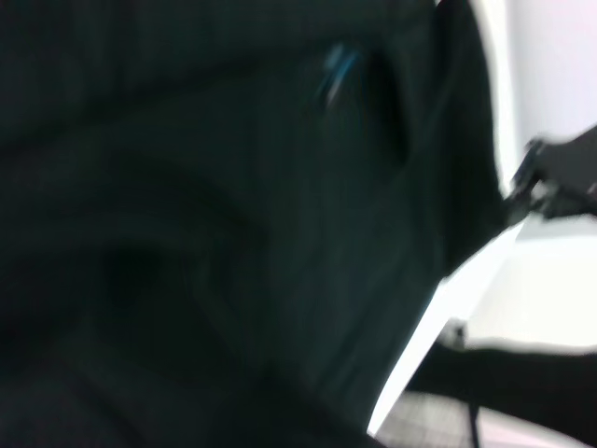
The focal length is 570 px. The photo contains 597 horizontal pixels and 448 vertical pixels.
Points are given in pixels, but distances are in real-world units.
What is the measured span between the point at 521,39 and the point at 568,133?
141 mm

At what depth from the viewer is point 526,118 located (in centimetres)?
78.3

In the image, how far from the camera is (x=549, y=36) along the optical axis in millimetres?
754

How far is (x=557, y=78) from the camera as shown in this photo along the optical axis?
0.760 meters

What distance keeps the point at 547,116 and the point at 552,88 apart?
1.46 inches

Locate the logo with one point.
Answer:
(335, 66)

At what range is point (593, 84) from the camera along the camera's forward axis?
2.432 feet

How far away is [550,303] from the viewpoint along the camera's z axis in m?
0.847

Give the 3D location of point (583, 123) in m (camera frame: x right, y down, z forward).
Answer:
(0.385, -0.137, 0.758)

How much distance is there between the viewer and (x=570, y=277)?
844mm

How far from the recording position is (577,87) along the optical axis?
2.462 feet

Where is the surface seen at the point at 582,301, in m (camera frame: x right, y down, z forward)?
(0.424, 0.107, 0.837)

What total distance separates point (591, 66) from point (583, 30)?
0.048 metres

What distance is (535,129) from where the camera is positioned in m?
0.782
